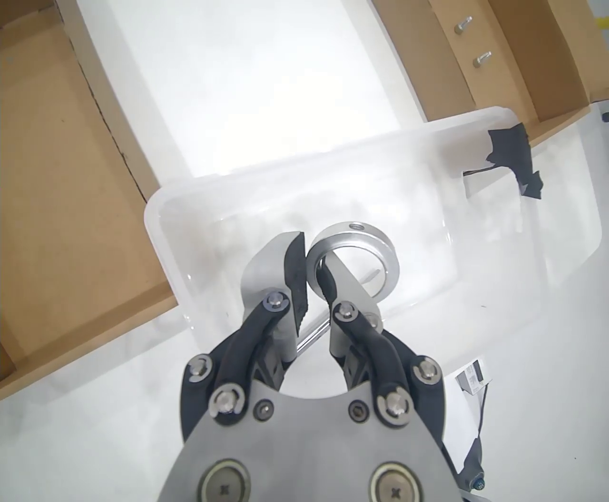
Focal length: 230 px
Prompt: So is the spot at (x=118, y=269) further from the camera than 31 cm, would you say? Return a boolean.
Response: False

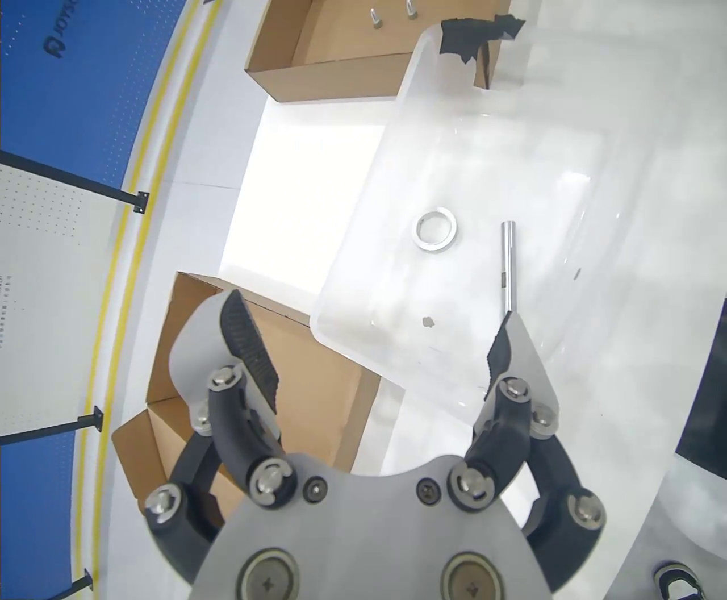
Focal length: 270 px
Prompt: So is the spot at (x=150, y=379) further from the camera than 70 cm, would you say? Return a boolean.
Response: False

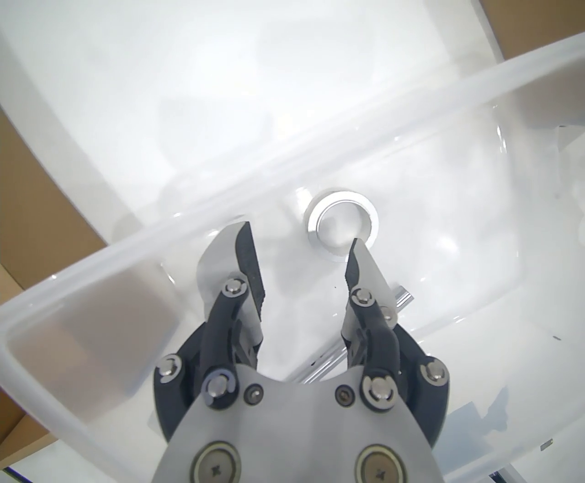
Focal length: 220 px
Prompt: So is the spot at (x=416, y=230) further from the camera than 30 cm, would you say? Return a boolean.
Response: False

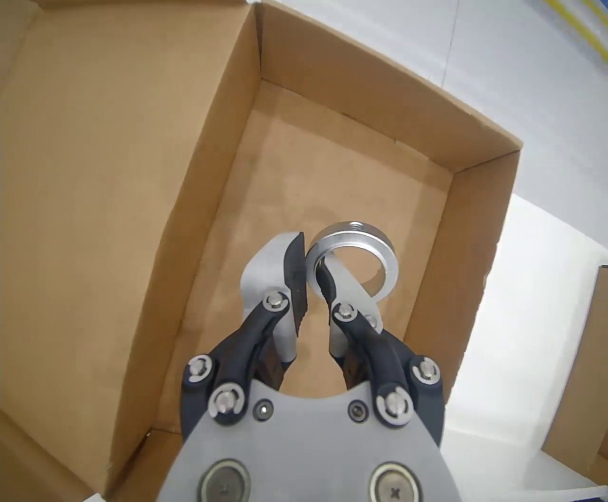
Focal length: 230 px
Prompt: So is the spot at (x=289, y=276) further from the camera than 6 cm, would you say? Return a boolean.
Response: True

